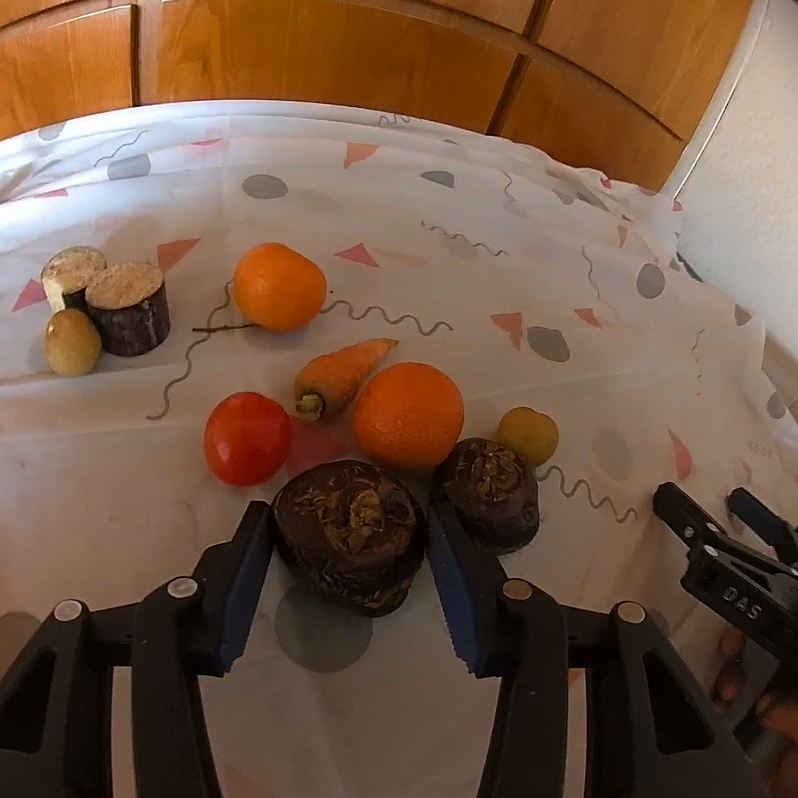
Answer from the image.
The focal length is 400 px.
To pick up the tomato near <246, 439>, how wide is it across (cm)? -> 2.8 centimetres
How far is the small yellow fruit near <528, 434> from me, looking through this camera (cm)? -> 14.3 centimetres
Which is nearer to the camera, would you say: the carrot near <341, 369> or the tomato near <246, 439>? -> the tomato
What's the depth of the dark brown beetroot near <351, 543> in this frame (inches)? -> 4.0 inches
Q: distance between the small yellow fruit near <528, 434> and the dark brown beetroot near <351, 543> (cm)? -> 8.5 centimetres
